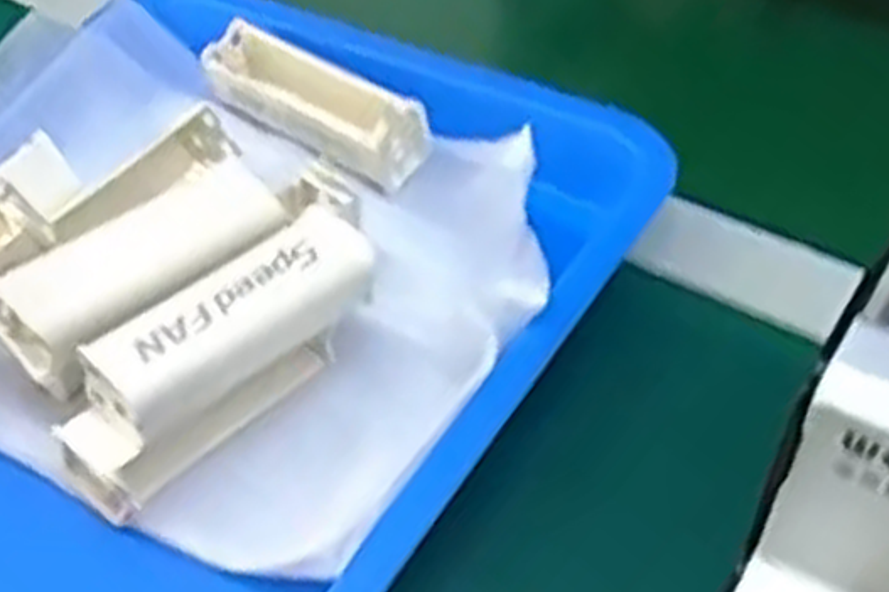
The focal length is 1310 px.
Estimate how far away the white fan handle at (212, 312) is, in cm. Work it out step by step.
Edges: (95, 410), (369, 239)
Physical size: about 10.6 cm
Apparent size = sqrt((369 - 95)^2 + (410 - 239)^2) = 323 px
Distance from the camera = focal length * physical size / apparent size = 1310 * 10.6 / 323 = 43.0 cm
